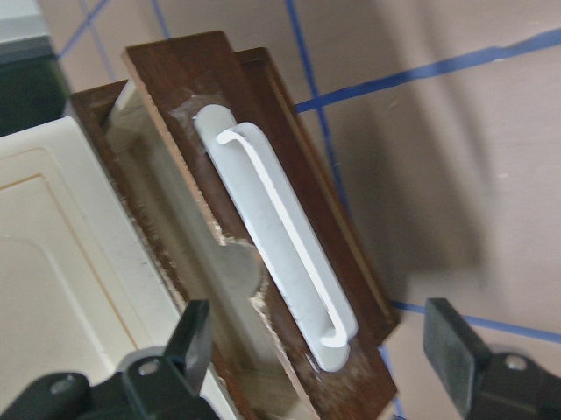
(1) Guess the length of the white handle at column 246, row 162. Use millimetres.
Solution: approx. 206 millimetres
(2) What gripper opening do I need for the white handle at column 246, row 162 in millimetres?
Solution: approx. 39 millimetres
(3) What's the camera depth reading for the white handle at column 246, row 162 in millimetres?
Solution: approx. 275 millimetres
